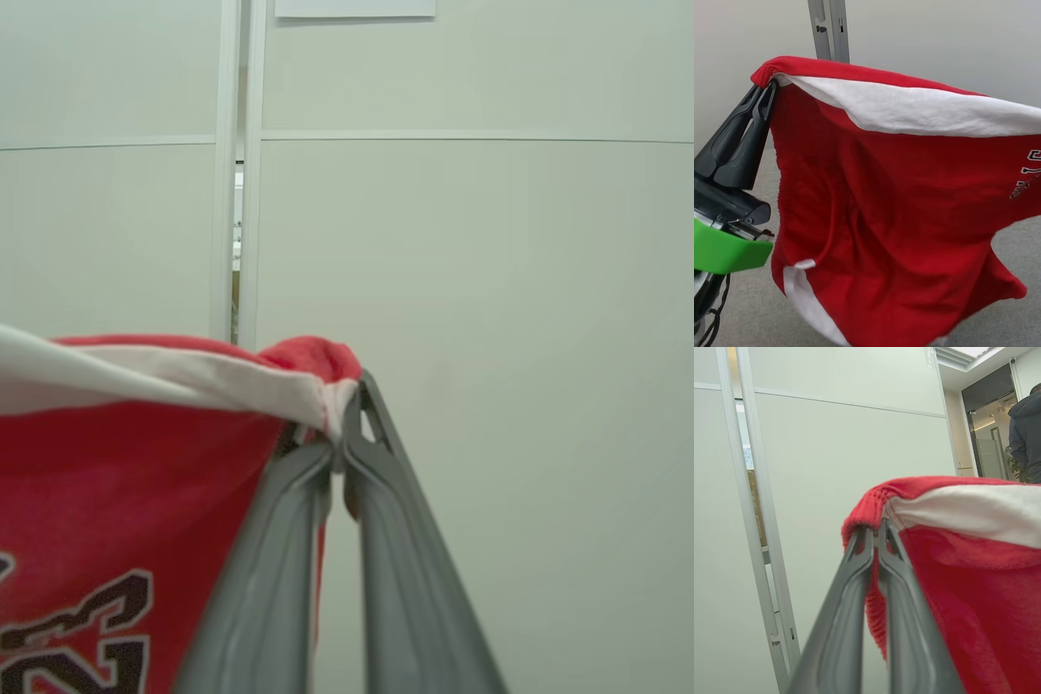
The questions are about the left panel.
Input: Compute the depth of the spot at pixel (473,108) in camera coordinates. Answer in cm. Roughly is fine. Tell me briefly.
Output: The spot at pixel (473,108) has a depth from the camera of 91 cm.
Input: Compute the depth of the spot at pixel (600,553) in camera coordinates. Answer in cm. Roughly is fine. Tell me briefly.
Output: The spot at pixel (600,553) has a depth from the camera of 80 cm.
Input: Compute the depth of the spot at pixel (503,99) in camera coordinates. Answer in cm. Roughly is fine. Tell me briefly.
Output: The spot at pixel (503,99) has a depth from the camera of 91 cm.
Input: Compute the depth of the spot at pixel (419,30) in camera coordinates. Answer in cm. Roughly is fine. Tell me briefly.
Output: The spot at pixel (419,30) has a depth from the camera of 93 cm.
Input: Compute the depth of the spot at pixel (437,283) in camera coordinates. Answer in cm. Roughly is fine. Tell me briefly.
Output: The spot at pixel (437,283) has a depth from the camera of 86 cm.
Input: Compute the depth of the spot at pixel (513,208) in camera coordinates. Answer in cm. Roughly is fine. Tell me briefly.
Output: The spot at pixel (513,208) has a depth from the camera of 88 cm.
